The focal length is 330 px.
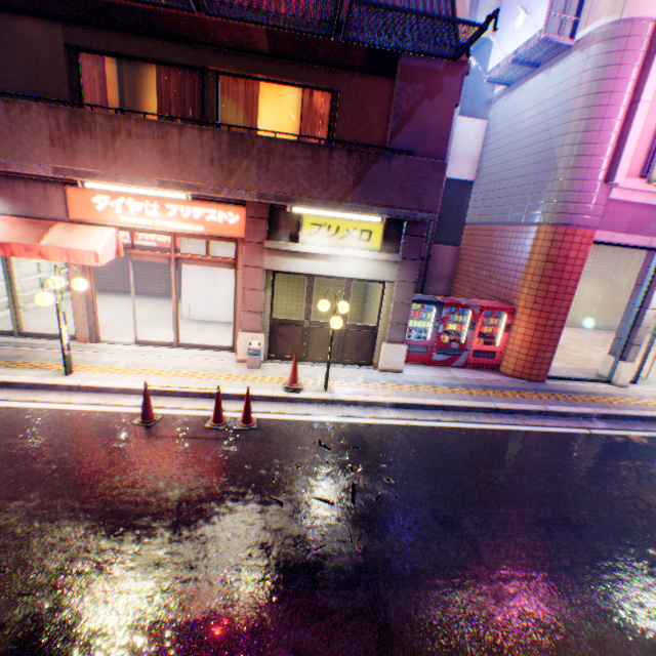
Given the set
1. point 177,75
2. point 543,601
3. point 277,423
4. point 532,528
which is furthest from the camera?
point 177,75

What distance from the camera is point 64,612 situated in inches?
131

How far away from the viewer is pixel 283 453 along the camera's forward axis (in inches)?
235

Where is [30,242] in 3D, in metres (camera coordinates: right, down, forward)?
(-6.61, -1.90, 7.28)

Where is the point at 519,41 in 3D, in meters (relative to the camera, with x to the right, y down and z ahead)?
(5.40, -8.10, 9.27)

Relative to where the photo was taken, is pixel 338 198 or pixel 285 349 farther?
pixel 285 349

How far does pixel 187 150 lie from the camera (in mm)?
6605

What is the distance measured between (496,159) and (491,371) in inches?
291

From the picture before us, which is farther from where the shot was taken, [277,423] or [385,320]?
[385,320]

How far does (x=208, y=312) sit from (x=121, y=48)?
7.35 metres

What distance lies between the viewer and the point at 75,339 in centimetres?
918

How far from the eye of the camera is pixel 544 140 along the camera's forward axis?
30.3ft

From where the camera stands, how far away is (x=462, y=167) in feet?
41.7

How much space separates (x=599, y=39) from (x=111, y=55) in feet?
37.1

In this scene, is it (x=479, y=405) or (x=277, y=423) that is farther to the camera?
(x=479, y=405)

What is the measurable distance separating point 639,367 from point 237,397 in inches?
493

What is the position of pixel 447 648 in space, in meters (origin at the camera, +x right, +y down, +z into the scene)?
(1.24, 3.31, 3.39)

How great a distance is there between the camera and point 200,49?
7207 millimetres

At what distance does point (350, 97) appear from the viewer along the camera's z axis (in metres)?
7.73

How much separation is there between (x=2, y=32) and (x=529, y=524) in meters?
13.6

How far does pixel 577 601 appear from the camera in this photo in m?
4.00

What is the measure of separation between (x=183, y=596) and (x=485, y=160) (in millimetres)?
14592

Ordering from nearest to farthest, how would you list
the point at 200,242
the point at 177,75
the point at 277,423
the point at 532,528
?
the point at 532,528 < the point at 277,423 < the point at 177,75 < the point at 200,242
